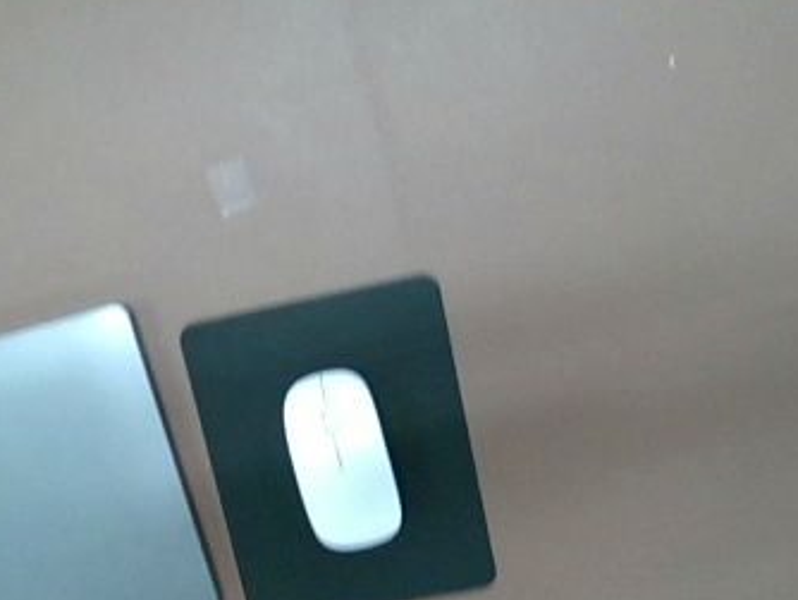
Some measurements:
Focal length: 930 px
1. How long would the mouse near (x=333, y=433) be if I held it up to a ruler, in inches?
4.5
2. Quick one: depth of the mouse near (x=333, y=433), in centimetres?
55.7
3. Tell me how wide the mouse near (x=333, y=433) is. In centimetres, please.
5.8
